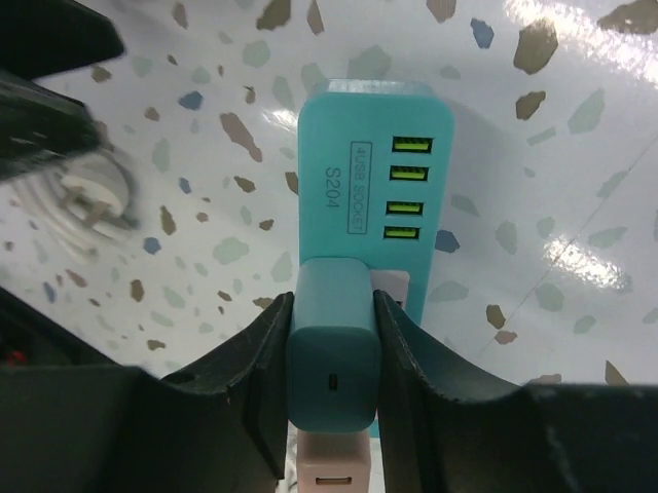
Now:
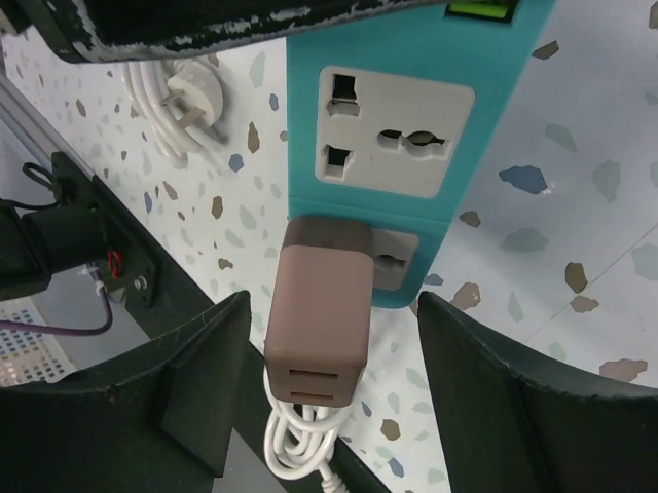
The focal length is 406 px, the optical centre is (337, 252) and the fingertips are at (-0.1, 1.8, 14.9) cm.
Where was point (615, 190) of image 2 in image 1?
[515, 245]
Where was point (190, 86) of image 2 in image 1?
[90, 183]
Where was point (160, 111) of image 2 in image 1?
[60, 212]
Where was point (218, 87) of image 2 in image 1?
[119, 175]
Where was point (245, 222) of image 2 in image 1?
[171, 302]
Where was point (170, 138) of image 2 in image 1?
[74, 237]
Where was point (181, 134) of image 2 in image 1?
[87, 231]
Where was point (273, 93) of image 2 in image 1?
[183, 177]
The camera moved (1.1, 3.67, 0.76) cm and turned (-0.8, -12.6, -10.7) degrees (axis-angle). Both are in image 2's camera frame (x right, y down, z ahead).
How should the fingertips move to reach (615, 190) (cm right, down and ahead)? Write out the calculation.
In image 1: (515, 245)
Lens distortion: small
With the camera's turn undone = (515, 245) rotated by (0.8, 12.6, 10.7) degrees = (633, 285)
Disparity in y = 285 - 190 = 95 px
Pixels from centre = 285 - 252 = 33 px
Depth = (focal length * move down - pixels from centre * move ahead) / disparity = (406 * 3.67 - 33 * 0.76) / 95 = (1490.02 - 25.08) / 95 = 1464.94 / 95 = 15.4 cm
Right of the camera ≈ 10.7 cm
Down from the camera ≈ -2.4 cm
From the fingertips = (right, down, depth) - fingertips = (10.7, -2.4, 15.4) - (-0.1, 1.8, 14.9) = (10.8, -4.2, 0.5) cm
Is that point where the fingertips would close? no
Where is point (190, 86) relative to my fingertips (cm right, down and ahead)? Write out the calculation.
In image 1: (90, 183)
Lens distortion: small
With the camera's turn undone = (90, 183) rotated by (0.8, 12.6, 10.7) degrees = (214, 151)
Disparity in y = 151 - 86 = 65 px
Pixels from centre = 151 - 252 = -101 px
Depth = (focal length * move down - pixels from centre * move ahead) / disparity = (406 * 3.67 - (-101) * 0.76) / 65 = (1490.02 - (-76.76)) / 65 = 1566.78 / 65 = 24.1 cm
Right of the camera = (x - centre x) * depth / focal length = (190 - 337) * 24.1 / 406 = -8.7 cm
Down from the camera = (y - centre y) * depth / focal length = (86 - 252) * 24.1 / 406 = -9.9 cm
From the fingertips = (right, down, depth) - fingertips = (-8.7, -9.9, 24.1) - (-0.1, 1.8, 14.9) = (-8.6, -11.7, 9.2) cm
Is that point where the fingertips would close? no
